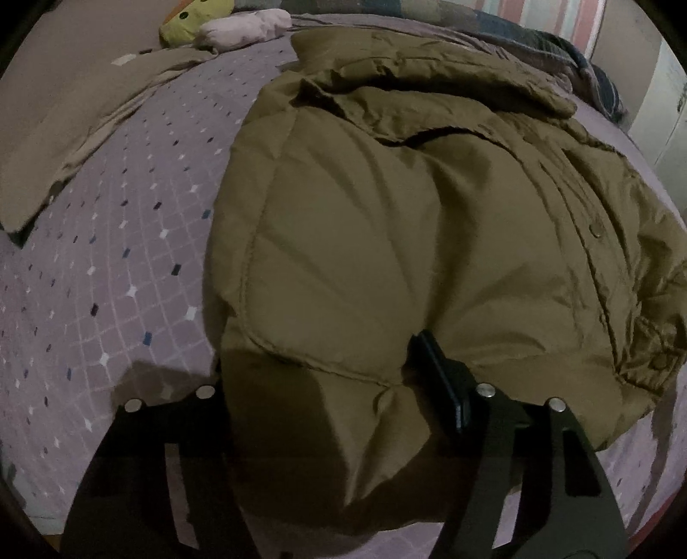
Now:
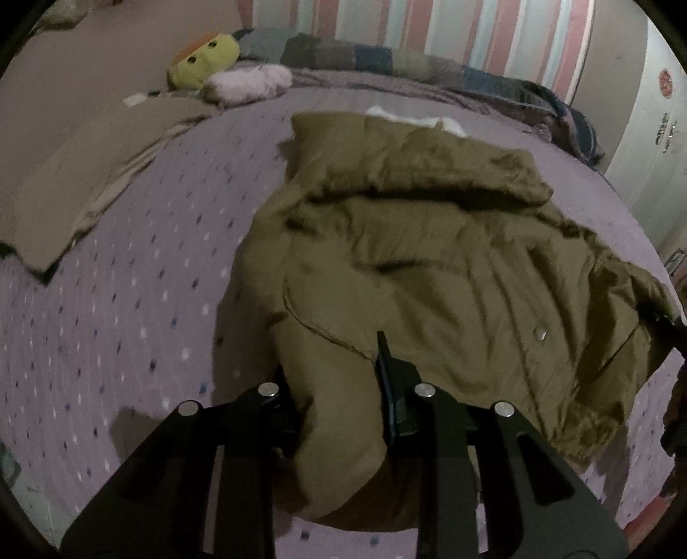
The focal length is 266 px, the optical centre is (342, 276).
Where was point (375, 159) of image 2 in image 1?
[387, 51]
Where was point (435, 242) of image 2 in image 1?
[464, 121]
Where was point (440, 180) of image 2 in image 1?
[460, 71]
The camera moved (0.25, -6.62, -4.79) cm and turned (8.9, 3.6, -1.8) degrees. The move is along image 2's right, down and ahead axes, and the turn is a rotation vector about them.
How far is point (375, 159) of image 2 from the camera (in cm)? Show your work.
Match in image 1: (387, 51)
Lens distortion: too large to triangulate
Estimated depth ≈ 29.3 cm
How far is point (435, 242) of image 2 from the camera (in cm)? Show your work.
Match in image 1: (464, 121)
Lens distortion: too large to triangulate
Estimated depth ≈ 25.9 cm
